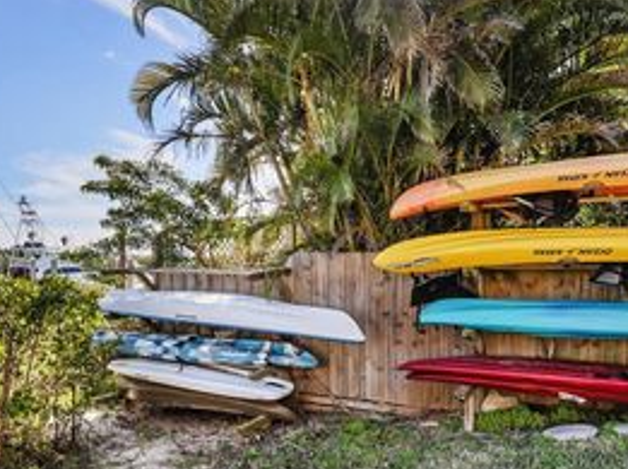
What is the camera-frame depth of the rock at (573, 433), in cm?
364.0
